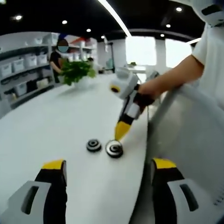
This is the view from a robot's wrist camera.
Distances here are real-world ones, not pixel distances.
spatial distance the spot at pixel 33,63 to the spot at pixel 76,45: 2026 mm
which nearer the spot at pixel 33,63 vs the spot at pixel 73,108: the spot at pixel 73,108
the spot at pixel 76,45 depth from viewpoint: 2863 mm
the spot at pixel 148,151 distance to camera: 294 mm
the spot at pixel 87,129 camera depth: 361 mm
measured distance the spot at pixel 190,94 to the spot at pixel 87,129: 370 mm
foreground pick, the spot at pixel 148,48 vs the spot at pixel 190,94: the spot at pixel 190,94
